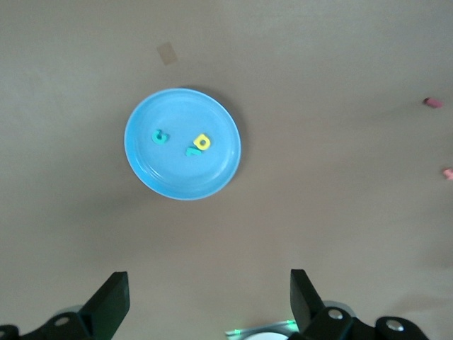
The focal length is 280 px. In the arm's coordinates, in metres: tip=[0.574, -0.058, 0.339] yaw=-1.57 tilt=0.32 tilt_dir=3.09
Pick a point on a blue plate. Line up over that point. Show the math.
Blue plate: pixel (145, 173)
Where the gripper would land: (225, 131)
Gap right in the picture ≈ -0.146 m
Gap up in the picture ≈ -0.073 m
Picture right, in the arm's axes = (cos(yaw), sin(yaw)) = (cos(-1.57), sin(-1.57)) = (0.001, -1.000)
Picture up, in the arm's axes = (-sin(yaw), cos(yaw)) = (1.000, 0.001)
Move = gap right × picture right + gap up × picture up = -0.146 × (0.001, -1.000) + (-0.073) × (1.000, 0.001) = (-0.073, 0.146) m
Goal = tip + move = (0.574, -0.058) + (-0.073, 0.146) = (0.501, 0.088) m
Distance to move = √((-0.073)² + 0.146²) = 0.163 m
Lined up already (within 0.02 m)? 0.163 ≥ 0.02, so no
